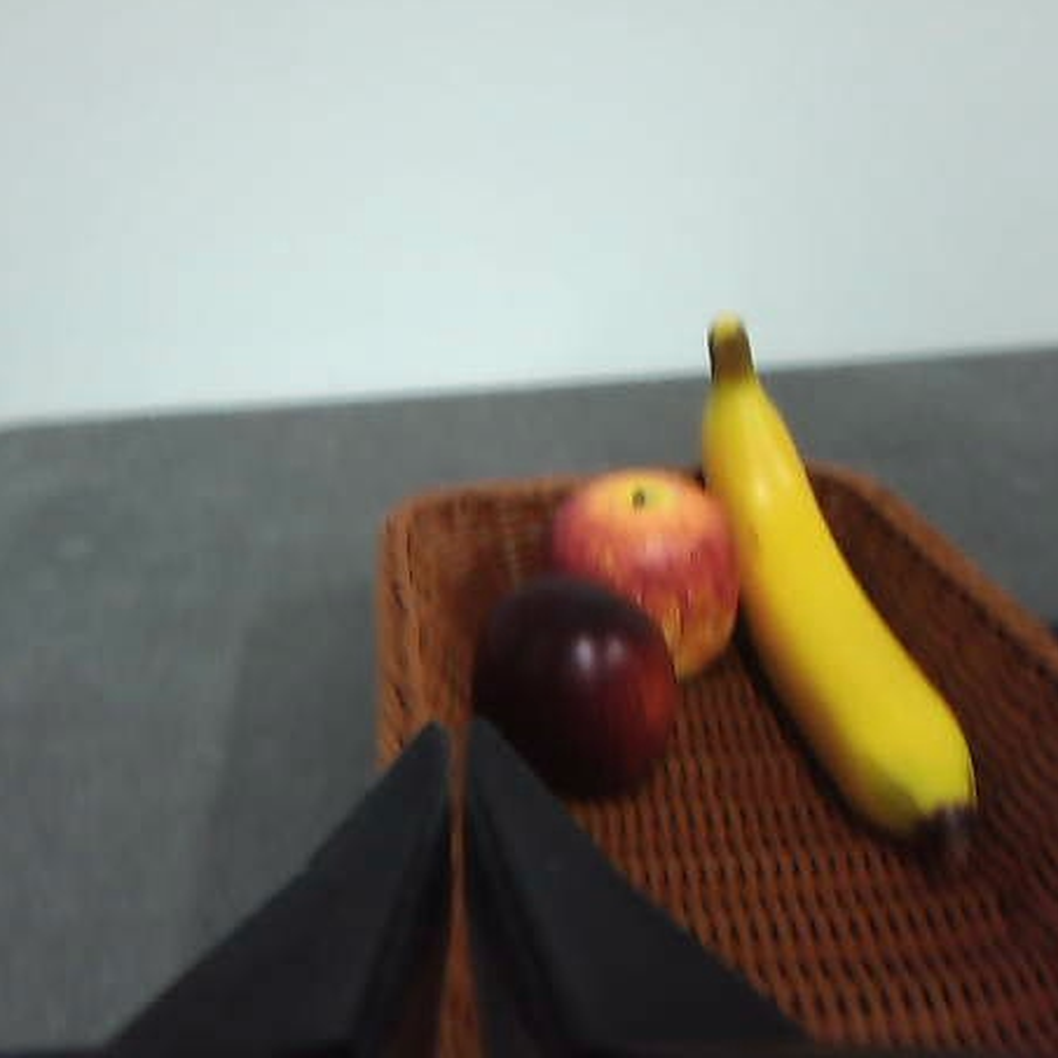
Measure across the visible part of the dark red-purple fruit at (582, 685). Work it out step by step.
Physical span: about 6.8 cm
Edges: (500, 603), (659, 762)
Span in the image = sqrt((659 - 500)^2 + (762 - 603)^2) = 225 px
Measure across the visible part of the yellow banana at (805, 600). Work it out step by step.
Physical span: about 3.9 cm
Edges: (750, 631), (853, 575)
Span in the image = sqrt((853 - 750)^2 + (631 - 575)^2) = 117 px
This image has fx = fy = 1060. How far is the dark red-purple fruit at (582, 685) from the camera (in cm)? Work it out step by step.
Distance = focal length * physical span / span in the image = 1060 * 6.8 / 225 = 32.0 cm
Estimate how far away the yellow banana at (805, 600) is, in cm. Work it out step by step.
Distance = focal length * physical span / span in the image = 1060 * 3.9 / 117 = 35.3 cm
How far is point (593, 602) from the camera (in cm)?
32.0
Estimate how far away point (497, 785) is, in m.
0.103
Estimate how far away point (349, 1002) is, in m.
0.071
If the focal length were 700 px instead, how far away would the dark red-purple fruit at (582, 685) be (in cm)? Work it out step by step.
Distance = focal length * physical span / span in the image = 700 * 6.8 / 225 = 21.2 cm
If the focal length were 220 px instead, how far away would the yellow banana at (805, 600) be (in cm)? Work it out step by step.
Distance = focal length * physical span / span in the image = 220 * 3.9 / 117 = 7.3 cm
